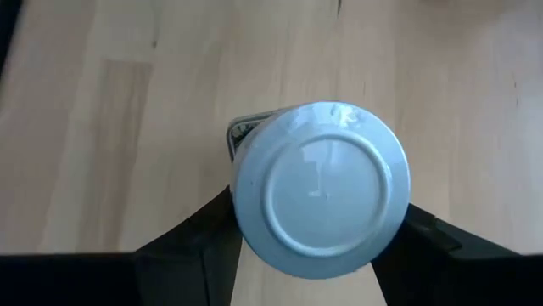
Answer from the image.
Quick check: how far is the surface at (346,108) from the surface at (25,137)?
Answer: About 20.7 cm, straight-line.
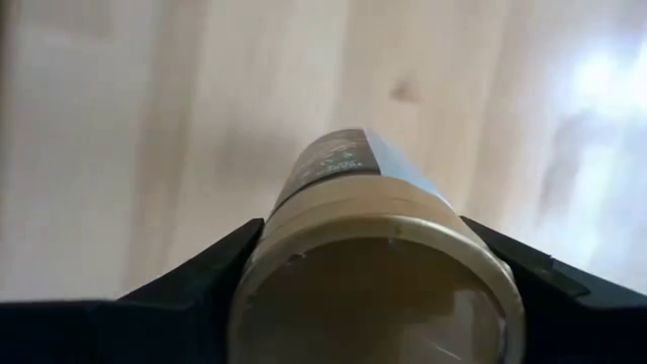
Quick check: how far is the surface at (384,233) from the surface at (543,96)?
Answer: About 33.0 cm, straight-line.
